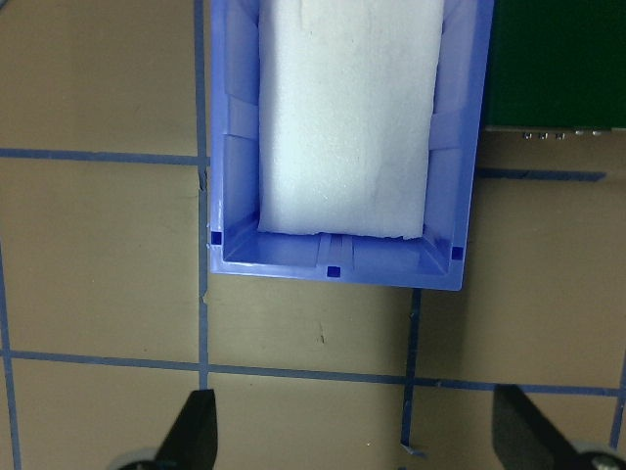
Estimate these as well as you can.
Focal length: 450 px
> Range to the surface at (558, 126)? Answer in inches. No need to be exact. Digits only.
15
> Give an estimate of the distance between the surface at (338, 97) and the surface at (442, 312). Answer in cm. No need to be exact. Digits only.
25
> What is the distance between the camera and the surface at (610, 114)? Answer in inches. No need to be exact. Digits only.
15
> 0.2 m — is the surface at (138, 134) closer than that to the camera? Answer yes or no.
No.
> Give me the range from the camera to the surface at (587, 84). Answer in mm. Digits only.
378
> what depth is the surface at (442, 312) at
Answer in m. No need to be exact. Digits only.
0.50
